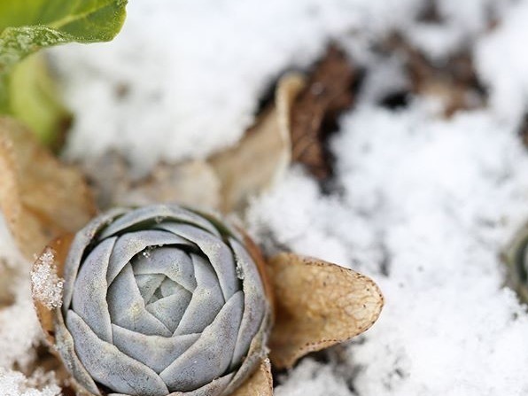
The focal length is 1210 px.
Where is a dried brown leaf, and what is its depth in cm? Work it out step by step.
Location: (258, 150)
Edge pixels: (222, 210), (302, 79)
Span in pixels = √((302 − 222)² + (210 − 79)²) = 153 px
Physical span ≈ 1.8 cm
Distance = focal length × physical span / span in pixels = 1210 × 1.8 / 153 = 14.2 cm
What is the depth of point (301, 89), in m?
0.145
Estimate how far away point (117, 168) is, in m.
0.142
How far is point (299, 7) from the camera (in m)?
0.149
